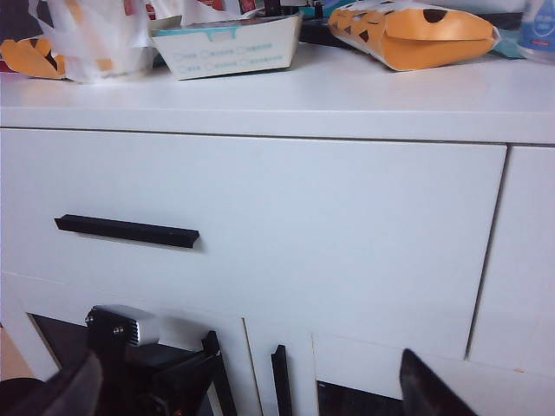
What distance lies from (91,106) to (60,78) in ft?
0.438

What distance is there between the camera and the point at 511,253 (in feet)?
0.848

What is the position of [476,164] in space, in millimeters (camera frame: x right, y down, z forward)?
(116, -26, 237)

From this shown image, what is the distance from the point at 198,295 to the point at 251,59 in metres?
0.227

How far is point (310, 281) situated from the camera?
12.91 inches

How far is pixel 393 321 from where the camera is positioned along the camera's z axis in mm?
321

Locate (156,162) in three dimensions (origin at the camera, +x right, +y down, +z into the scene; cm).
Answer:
(-10.2, -3.6, 32.0)

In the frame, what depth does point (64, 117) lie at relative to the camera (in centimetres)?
33.1

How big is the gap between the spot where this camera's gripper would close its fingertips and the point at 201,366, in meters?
0.317

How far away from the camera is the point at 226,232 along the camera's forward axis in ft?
1.088

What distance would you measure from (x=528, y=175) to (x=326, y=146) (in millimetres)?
121

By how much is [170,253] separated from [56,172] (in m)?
0.128

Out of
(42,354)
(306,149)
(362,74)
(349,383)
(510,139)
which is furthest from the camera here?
(42,354)

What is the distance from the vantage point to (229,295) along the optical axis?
1.217 ft

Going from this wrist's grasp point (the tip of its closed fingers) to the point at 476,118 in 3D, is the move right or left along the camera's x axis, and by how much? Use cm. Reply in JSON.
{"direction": "right", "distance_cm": 12.0}

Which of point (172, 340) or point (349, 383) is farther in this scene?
point (172, 340)

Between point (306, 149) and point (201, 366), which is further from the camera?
point (201, 366)

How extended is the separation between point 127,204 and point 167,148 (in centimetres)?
8.0

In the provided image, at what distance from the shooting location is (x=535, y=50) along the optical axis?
0.301 m

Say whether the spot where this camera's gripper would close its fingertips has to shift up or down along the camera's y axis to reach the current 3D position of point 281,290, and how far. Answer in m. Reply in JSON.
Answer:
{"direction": "down", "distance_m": 0.036}

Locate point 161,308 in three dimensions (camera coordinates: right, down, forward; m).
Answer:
(-0.128, 0.108, 0.418)

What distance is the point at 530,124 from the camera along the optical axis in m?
0.219

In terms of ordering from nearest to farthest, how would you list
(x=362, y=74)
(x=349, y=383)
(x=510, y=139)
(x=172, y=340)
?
(x=510, y=139)
(x=362, y=74)
(x=349, y=383)
(x=172, y=340)

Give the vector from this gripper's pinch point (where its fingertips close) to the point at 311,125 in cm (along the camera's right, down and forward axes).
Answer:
(2.8, -9.1, 16.6)

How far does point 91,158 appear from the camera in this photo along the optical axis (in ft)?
1.119

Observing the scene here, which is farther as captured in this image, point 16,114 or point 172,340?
point 172,340

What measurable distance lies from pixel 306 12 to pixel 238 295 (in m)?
0.389
